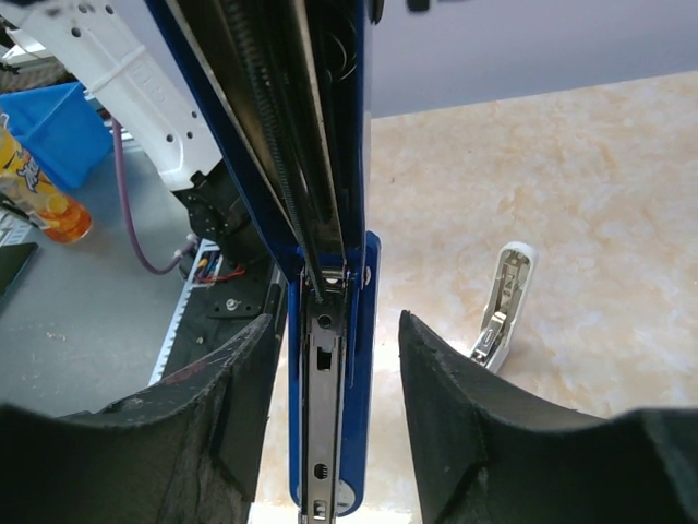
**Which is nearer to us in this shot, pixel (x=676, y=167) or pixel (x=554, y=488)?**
Closer: pixel (x=554, y=488)

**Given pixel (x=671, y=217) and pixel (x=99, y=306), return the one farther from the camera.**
I think pixel (x=99, y=306).

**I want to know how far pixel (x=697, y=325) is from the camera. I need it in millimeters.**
About 374 mm from the camera.

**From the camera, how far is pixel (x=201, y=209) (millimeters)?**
Depth: 436 mm.

